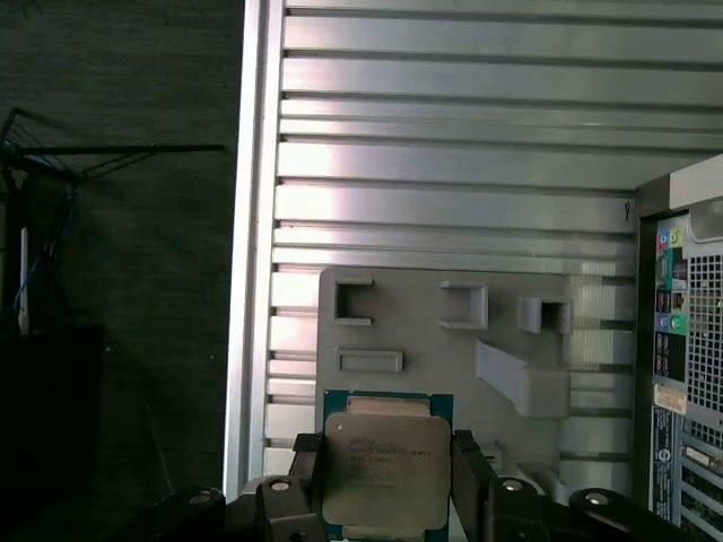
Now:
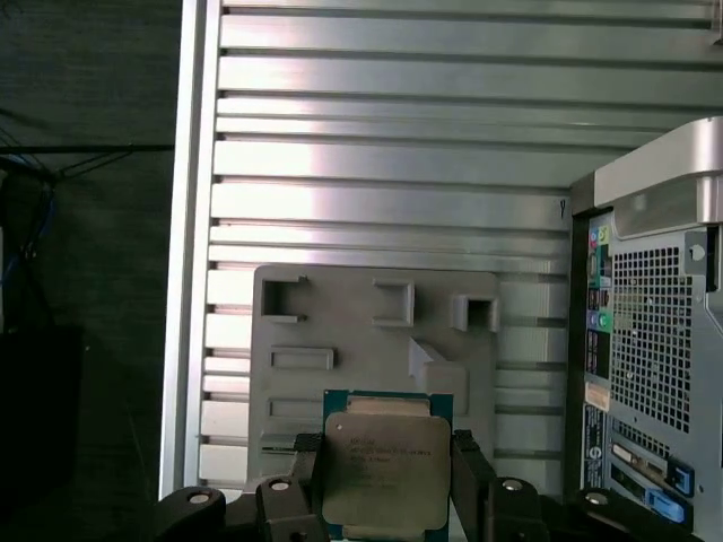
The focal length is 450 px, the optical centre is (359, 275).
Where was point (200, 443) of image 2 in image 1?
[264, 446]
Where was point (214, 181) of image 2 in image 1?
[277, 182]
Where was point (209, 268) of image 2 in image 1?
[273, 270]
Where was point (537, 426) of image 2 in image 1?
[602, 428]
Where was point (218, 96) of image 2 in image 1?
[281, 98]
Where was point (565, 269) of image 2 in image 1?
[631, 271]
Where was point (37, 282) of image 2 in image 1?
[58, 283]
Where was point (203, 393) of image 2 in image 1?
[267, 396]
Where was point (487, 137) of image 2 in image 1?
[551, 139]
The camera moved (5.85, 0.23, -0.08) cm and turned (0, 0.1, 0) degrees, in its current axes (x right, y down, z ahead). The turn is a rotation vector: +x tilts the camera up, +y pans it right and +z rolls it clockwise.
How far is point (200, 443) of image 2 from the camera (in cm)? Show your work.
Match in image 1: (264, 446)
Lens distortion: small
With the camera's turn undone = (264, 446) rotated by (0, -0.1, 0) degrees = (263, 446)
Shift in x = 263 - 200 = 63 px
Pixels from centre = 263 - 359 = -96 px
Depth = (focal length * move right - pixels from centre * move ahead) / shift = (450 * 5.85 - (-96) * (-0.08)) / 63 = (2632.5 - 7.68) / 63 = 2624.82 / 63 = 41.7 cm
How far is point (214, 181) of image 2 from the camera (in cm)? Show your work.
Match in image 1: (277, 182)
Lens distortion: small
With the camera's turn undone = (277, 182) rotated by (0, -0.1, 0) degrees = (276, 182)
Shift in x = 276 - 214 = 62 px
Pixels from centre = 276 - 359 = -83 px
Depth = (focal length * move right - pixels from centre * move ahead) / shift = (450 * 5.85 - (-83) * (-0.08)) / 62 = (2632.5 - 6.64) / 62 = 2625.86 / 62 = 42.4 cm
